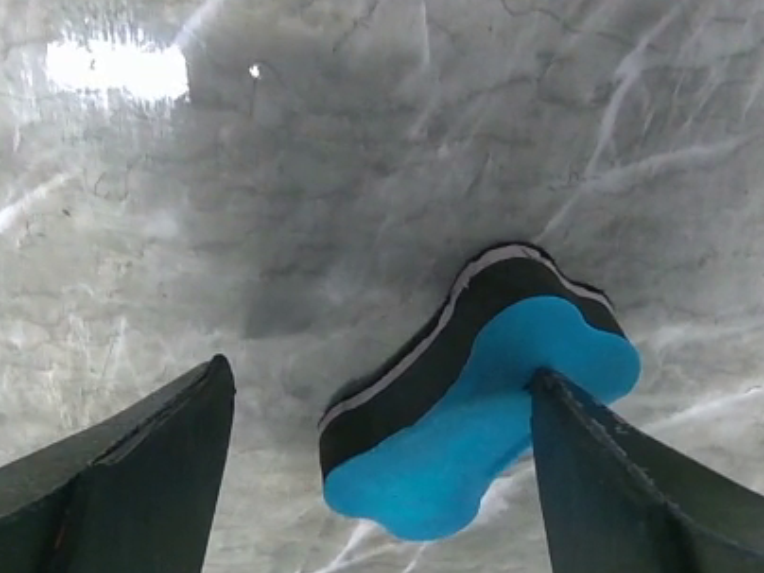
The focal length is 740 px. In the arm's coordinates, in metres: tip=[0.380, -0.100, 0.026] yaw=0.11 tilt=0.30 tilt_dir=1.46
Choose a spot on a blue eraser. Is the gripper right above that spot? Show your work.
Blue eraser: pixel (469, 403)
Going straight down, the gripper lands at: (378, 334)
Error right in the picture ≈ 0.018 m
Error up in the picture ≈ -0.004 m
Picture right, in the arm's axes = (cos(yaw), sin(yaw)) = (cos(0.11), sin(0.11)) = (0.994, 0.110)
Picture up, in the arm's axes = (-sin(yaw), cos(yaw)) = (-0.110, 0.994)
Move = error right × picture right + error up × picture up = 0.018 × (0.994, 0.110) + (-0.004) × (-0.110, 0.994) = (0.018, -0.002) m
Goal = tip + move = (0.380, -0.100) + (0.018, -0.002) = (0.398, -0.102) m
Length of the move = √(0.018² + (-0.002)²) = 0.018 m
Lined up (within 0.02 m)? 0.018 < 0.02, so yes
